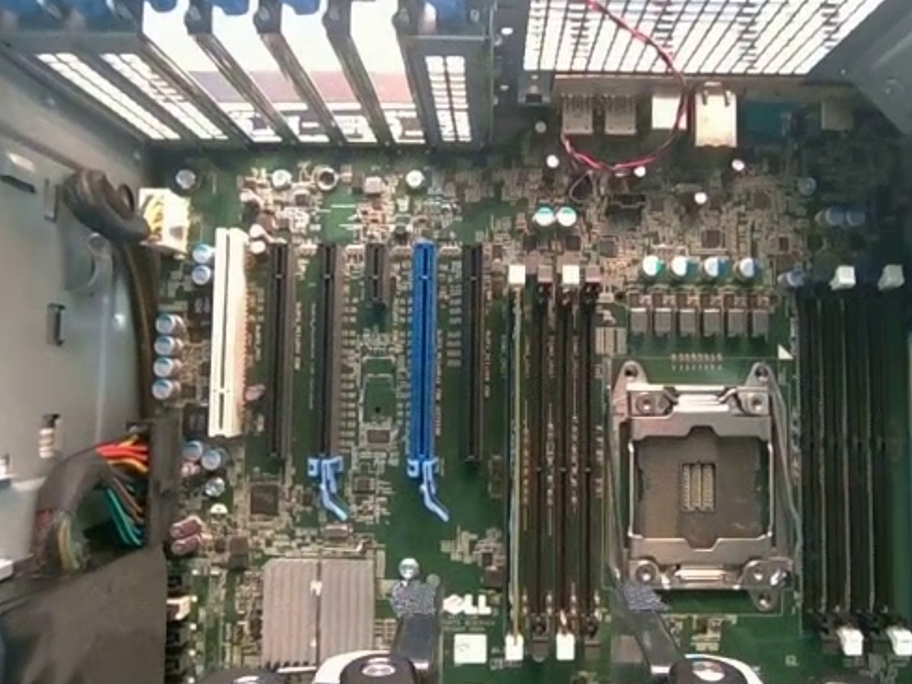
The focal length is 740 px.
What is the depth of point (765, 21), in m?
0.24
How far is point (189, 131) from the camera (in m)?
0.30
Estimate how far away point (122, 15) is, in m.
0.21
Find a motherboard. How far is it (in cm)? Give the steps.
Location: (509, 380)
Edges: (183, 446), (903, 407)
Size in pixels = √((903 - 183)² + (446 - 407)²) = 721 px
True size ≈ 30.6 cm
Distance = focal length × true size / size in pixels = 740 × 30.6 / 721 = 31.4 cm
